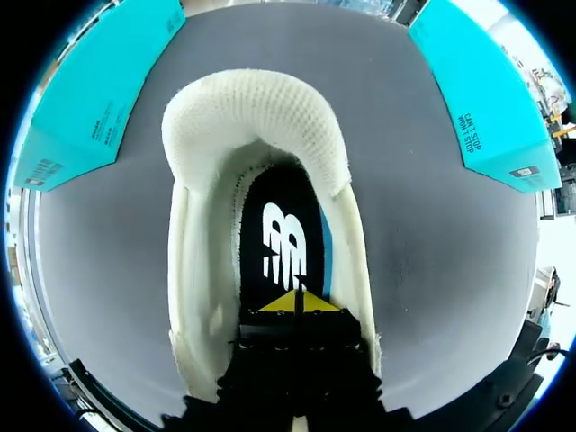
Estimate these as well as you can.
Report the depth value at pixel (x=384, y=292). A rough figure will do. 15 centimeters
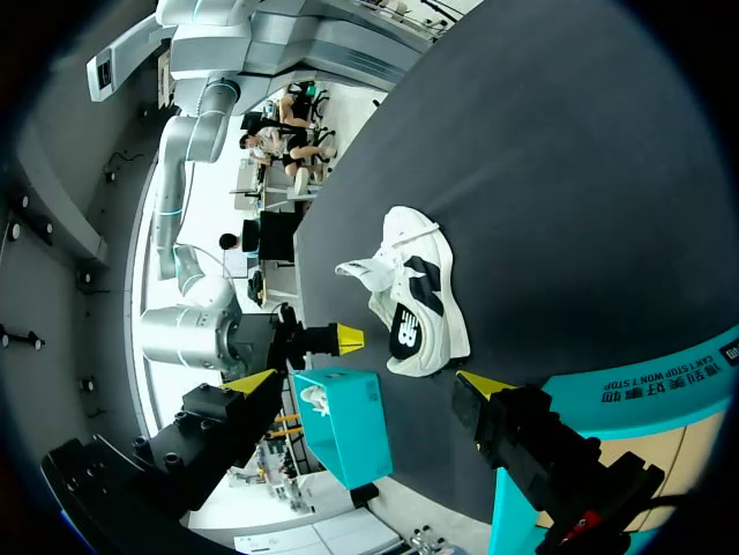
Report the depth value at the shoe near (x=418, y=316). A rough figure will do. 33 centimeters
